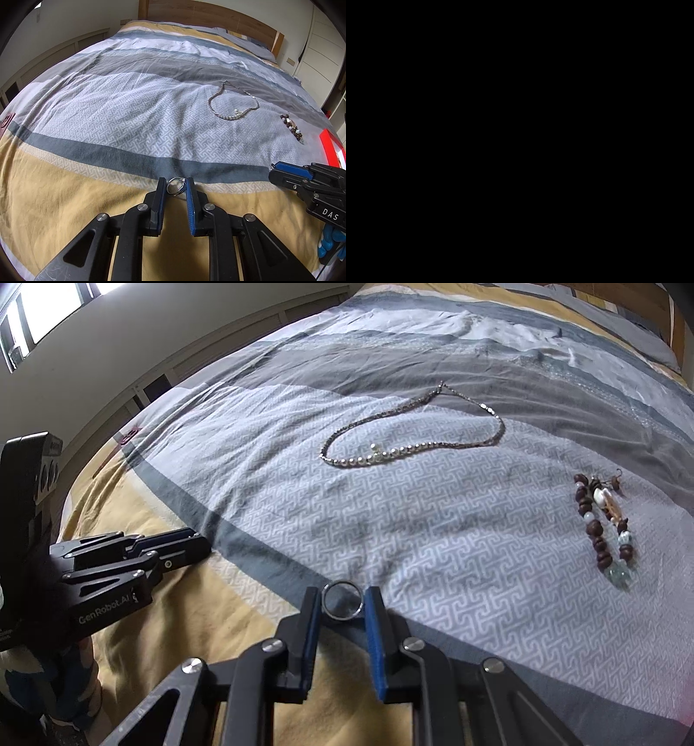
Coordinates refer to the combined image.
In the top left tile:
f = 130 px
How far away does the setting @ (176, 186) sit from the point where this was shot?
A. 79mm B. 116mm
B. 116mm
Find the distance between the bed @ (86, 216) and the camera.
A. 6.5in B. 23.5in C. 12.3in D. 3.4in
D. 3.4in
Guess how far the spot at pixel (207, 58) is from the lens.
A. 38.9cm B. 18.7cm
A. 38.9cm
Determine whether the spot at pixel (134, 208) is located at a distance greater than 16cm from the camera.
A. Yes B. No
B. No
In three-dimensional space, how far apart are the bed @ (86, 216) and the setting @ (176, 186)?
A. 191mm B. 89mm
B. 89mm
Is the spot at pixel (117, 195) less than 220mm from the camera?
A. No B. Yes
B. Yes
